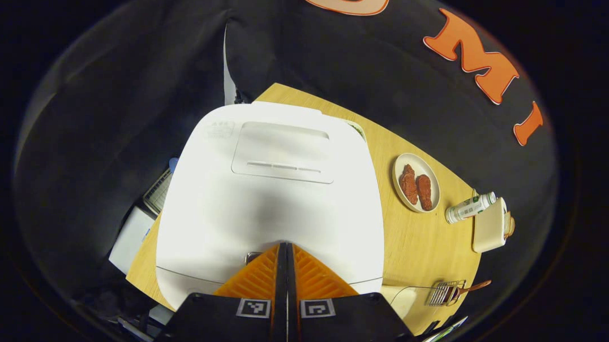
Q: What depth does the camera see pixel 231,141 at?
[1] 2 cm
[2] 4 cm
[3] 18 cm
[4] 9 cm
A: [3] 18 cm
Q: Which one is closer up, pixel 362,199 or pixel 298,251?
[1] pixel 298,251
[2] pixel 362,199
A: [1] pixel 298,251
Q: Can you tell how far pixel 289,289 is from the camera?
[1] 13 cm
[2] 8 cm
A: [2] 8 cm
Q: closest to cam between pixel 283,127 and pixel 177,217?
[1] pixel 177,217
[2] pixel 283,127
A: [1] pixel 177,217
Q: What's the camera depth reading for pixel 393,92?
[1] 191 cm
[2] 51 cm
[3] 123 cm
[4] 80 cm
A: [2] 51 cm
